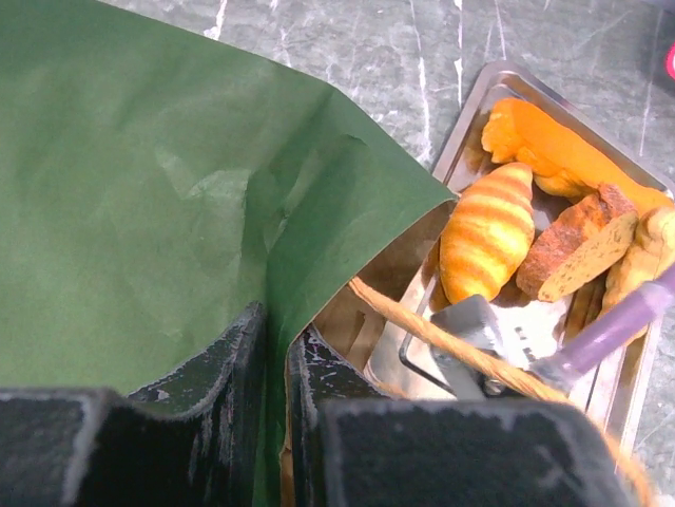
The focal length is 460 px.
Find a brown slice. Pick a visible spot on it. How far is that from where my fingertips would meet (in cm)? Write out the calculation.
Where the fingertips would meet: pixel (276, 310), depth: about 14.9 cm
Brown slice: pixel (583, 243), depth: about 33.8 cm
Forward = object depth - fingertip depth = 33.8 - 14.9 = 18.9 cm
Right of the fingertips: about 22.2 cm
Down from the fingertips: about -2.7 cm
Straight-line distance = sqrt(forward^2 + right^2 + down^2) = sqrt(18.9^2 + 22.2^2 + (-2.7)^2) = 29.3 cm
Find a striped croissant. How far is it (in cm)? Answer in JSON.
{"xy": [490, 229], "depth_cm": 33.9}
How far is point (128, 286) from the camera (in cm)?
26.8
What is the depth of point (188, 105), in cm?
28.1
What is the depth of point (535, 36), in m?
0.460
